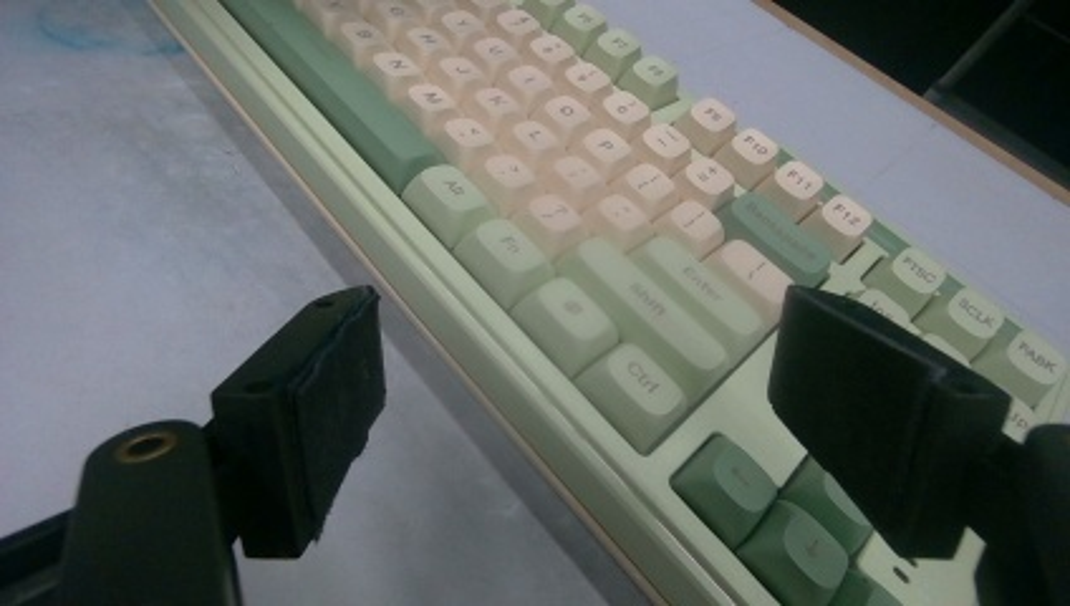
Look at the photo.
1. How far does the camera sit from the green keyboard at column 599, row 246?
14.7 cm
